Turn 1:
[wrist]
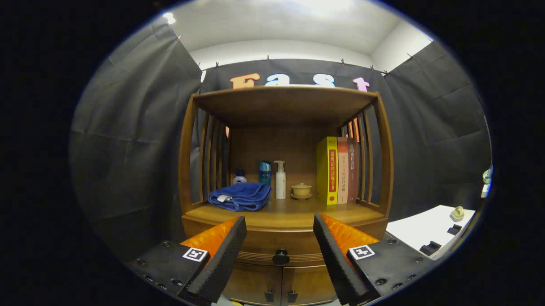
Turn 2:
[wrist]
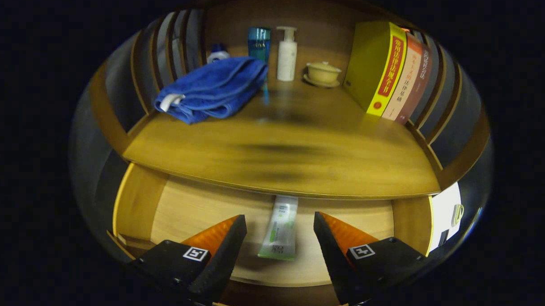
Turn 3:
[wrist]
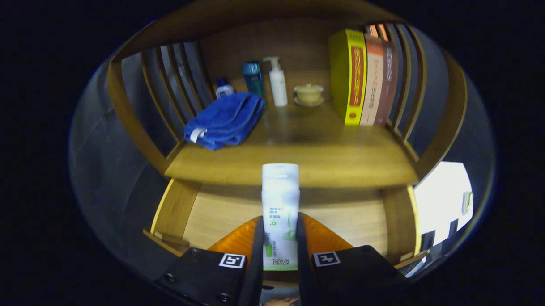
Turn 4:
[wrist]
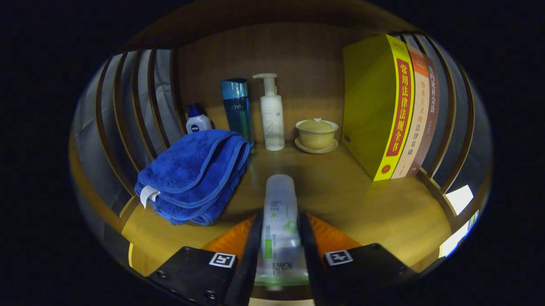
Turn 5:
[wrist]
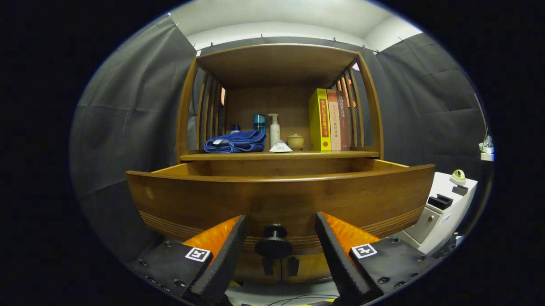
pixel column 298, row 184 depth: 15.1 centimetres
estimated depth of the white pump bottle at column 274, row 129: 65.7 centimetres
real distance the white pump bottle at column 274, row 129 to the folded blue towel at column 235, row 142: 26.2 centimetres
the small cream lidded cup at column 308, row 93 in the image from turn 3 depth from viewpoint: 35.9 centimetres
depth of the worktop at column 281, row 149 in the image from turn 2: 16.6 centimetres
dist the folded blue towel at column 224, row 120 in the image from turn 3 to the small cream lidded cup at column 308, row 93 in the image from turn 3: 23.4 centimetres
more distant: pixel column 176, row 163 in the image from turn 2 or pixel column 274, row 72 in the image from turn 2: Pixel column 274, row 72 in the image from turn 2
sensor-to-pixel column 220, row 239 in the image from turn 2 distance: 8.8 centimetres
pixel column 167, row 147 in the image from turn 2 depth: 16.8 centimetres
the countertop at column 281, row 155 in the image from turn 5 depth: 33.8 centimetres
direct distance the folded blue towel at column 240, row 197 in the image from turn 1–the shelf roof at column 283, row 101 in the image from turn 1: 37.4 centimetres
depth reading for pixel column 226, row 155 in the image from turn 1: 68.3 centimetres
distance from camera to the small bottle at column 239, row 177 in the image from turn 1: 64.2 centimetres
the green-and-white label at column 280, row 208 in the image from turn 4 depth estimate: 12.6 centimetres
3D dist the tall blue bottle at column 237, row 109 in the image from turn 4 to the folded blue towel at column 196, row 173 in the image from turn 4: 16.8 centimetres
